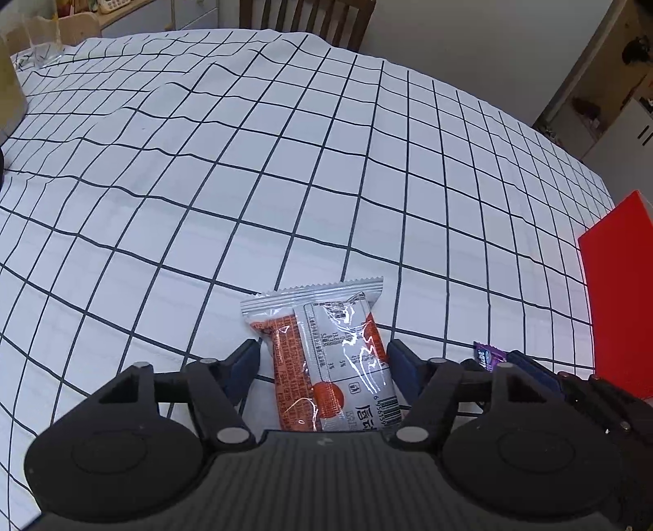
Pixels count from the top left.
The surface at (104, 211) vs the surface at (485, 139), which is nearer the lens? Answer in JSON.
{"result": "surface at (104, 211)"}

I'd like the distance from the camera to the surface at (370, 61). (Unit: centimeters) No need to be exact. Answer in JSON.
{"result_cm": 31}

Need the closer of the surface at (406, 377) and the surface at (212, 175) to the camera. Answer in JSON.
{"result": "surface at (406, 377)"}

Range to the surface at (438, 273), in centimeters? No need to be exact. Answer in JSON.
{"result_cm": 19}

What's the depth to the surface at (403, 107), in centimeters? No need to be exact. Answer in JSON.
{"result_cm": 27}

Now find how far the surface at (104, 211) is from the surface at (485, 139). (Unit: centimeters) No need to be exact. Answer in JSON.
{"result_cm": 37}

